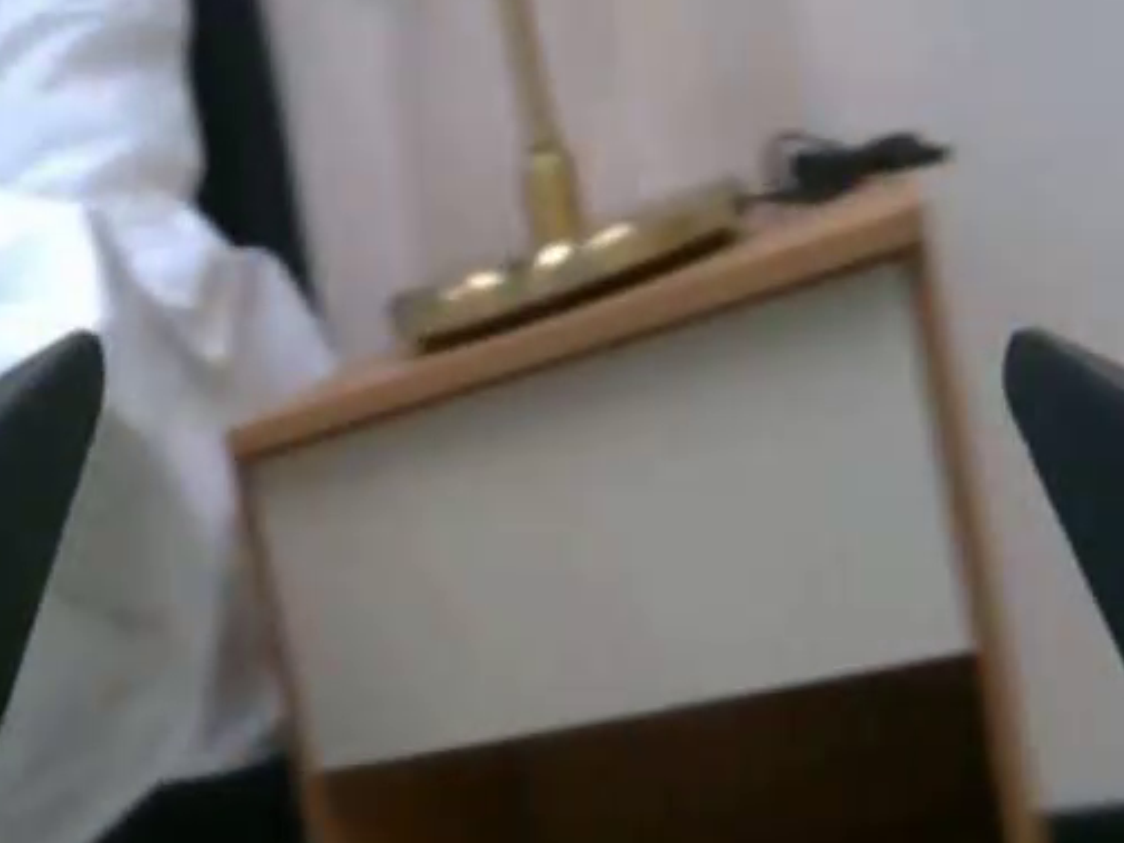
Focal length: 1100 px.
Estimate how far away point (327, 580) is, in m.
0.64
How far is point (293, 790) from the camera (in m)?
0.80
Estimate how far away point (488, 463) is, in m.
0.59
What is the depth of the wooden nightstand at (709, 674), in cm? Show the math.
Real span ≈ 39.1 cm
Edge pixels: (295, 752), (998, 620)
Span in the image = sqrt((998 - 295)^2 + (752 - 620)^2) = 715 px
Depth = focal length * real span / span in the image = 1100 * 39.1 / 715 = 60.2 cm
